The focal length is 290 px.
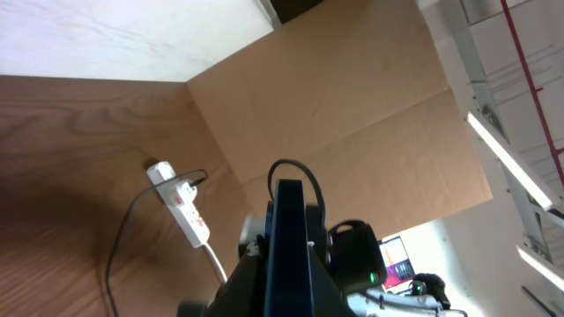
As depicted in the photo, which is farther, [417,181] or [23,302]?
[417,181]

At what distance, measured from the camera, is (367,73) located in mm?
893

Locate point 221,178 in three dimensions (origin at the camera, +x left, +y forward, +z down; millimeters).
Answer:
(203, 934, 64)

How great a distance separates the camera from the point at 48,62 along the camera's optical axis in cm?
44.1

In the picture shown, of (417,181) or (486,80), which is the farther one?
(486,80)

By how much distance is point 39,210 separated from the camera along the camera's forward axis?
37.6 centimetres

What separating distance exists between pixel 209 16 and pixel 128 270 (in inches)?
19.24

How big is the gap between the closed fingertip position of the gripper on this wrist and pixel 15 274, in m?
0.393

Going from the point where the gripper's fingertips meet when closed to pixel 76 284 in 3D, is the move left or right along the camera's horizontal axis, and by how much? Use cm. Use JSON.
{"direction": "left", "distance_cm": 27.6}

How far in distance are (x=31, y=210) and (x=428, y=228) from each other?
396.1cm

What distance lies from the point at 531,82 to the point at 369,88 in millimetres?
2742

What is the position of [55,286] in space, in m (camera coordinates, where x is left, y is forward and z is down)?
(0.286, 0.354, 0.160)

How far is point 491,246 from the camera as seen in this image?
11.652 feet

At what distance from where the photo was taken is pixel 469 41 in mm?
2846

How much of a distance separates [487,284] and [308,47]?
428.0 centimetres

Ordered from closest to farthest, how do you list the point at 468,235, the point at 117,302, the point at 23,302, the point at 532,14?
the point at 23,302 → the point at 117,302 → the point at 532,14 → the point at 468,235

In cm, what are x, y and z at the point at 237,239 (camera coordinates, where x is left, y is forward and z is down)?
(14.0, 86.0, 24.2)

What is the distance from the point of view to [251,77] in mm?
943

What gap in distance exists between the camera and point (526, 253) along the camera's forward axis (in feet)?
10.690

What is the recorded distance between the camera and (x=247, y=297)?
0.062 m

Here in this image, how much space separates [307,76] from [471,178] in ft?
2.109

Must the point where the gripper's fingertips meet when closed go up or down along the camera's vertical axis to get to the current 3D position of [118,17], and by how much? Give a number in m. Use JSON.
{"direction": "up", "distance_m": 0.241}

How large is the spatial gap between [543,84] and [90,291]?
361.3cm

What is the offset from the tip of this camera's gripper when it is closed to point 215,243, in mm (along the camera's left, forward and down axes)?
(175, 639, 184)

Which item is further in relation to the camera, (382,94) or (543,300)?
(543,300)

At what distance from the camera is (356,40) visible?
87.1 cm

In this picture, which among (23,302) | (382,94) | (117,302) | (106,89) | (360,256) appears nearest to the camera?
(360,256)
